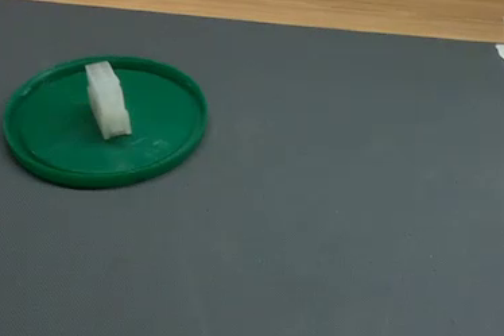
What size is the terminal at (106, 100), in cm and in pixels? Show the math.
Actual span ≈ 3.5 cm
Edges: (97, 62), (116, 136)
Apparent span = sqrt((116 - 97)^2 + (136 - 62)^2) = 76 px
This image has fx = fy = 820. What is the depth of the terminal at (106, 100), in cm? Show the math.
Depth = focal length * actual span / apparent span = 820 * 3.5 / 76 = 37.8 cm
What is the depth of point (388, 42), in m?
0.46
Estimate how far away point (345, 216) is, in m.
0.35
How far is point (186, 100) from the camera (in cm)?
39.6
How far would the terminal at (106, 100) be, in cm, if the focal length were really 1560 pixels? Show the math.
Depth = focal length * actual span / apparent span = 1560 * 3.5 / 76 = 71.8 cm
